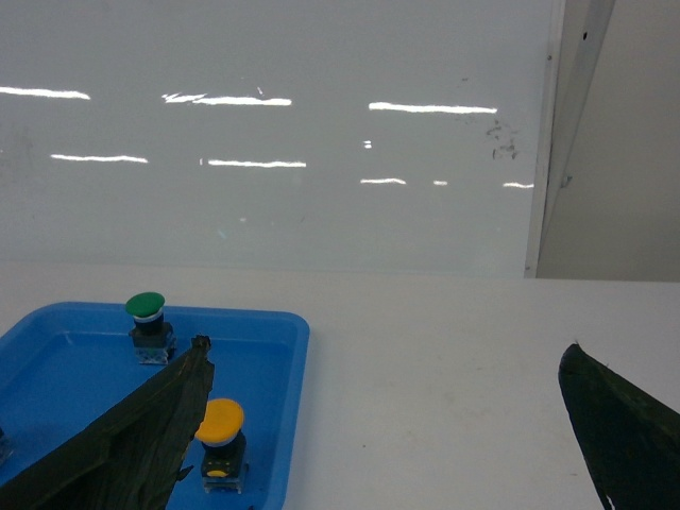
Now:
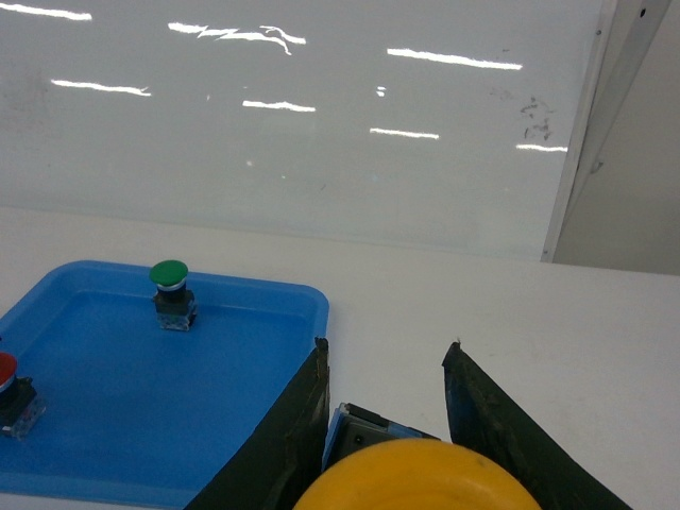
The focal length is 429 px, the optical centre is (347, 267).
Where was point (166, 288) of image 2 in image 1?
[142, 319]
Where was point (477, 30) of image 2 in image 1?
[436, 62]
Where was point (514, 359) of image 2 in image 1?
[503, 371]
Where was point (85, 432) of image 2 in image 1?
hidden
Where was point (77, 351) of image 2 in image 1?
[51, 391]
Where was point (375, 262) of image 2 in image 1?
[358, 289]
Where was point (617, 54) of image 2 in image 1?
[569, 76]
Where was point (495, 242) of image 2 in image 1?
[477, 262]
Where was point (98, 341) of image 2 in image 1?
[74, 381]
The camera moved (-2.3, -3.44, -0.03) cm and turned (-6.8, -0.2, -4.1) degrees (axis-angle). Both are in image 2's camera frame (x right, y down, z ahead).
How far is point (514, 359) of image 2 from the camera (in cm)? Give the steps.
Match in image 1: (503, 371)
Lens distortion: small
Corrected for the turn = (503, 371) rotated by (6.8, 0.2, 4.1) degrees = (495, 329)
Parallax in y = 329 - 359 = -30 px
Pixels from centre = 329 - 267 = 62 px
Depth = (focal length × move down - pixels from centre × move ahead) / parallax = (429 × (-3.44) - 62 × (-0.03)) / (-30) = (-1475.76 - (-1.86)) / (-30) = -1473.9 / (-30) = 49.1 cm
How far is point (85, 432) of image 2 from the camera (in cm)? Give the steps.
Match in image 1: hidden, so can't triangulate
Depth ≈ 37.3 cm
